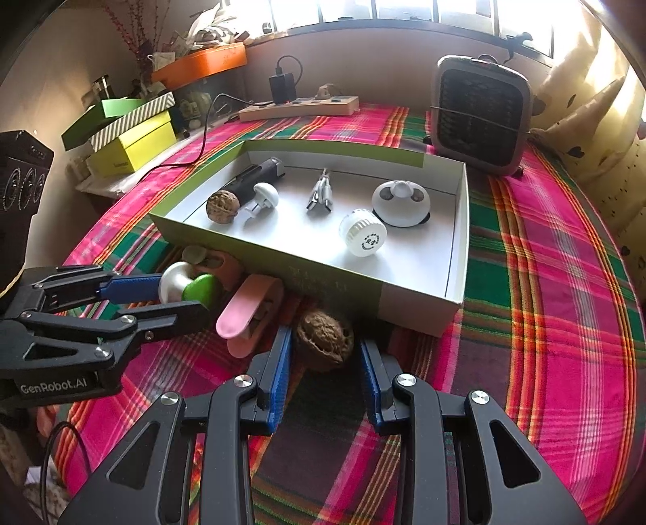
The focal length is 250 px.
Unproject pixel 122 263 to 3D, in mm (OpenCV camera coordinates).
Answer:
(-210, -8, 201)

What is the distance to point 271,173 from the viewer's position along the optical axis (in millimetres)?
228

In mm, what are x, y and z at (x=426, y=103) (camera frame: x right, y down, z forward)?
(234, -372, 426)

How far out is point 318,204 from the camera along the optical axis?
20.6 cm

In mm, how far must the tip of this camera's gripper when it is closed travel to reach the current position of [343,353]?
26

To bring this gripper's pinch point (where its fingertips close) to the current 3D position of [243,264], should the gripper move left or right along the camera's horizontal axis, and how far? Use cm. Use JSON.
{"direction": "left", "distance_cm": 5.1}

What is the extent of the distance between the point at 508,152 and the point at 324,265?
0.805 ft

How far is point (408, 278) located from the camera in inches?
5.85

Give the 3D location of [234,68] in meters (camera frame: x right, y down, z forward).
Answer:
(-0.231, -0.544, 0.470)

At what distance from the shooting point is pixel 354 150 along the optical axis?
212 mm

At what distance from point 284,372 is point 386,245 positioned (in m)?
0.112

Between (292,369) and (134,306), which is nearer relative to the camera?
(292,369)

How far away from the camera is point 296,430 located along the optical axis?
0.102 m

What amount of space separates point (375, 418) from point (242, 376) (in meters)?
0.048

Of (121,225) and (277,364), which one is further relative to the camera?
(121,225)

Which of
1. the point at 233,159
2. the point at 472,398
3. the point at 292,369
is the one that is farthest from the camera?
the point at 233,159

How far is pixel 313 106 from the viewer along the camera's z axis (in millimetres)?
394

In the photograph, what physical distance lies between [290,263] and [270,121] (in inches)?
16.84

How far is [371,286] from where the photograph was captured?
0.369ft

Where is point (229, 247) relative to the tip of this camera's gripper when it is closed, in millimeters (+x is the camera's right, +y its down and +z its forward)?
(-58, -51, 17)

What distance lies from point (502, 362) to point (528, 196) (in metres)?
0.212

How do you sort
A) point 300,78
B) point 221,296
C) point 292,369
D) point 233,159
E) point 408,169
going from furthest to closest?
point 300,78, point 233,159, point 408,169, point 221,296, point 292,369

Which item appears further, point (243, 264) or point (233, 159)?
point (233, 159)

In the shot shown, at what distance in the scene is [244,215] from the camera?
21.1 cm

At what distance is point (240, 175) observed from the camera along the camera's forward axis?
0.218 meters

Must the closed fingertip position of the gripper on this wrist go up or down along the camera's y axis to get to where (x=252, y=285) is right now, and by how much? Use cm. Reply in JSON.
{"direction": "up", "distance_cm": 2.9}

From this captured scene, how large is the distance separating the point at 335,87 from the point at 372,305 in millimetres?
512
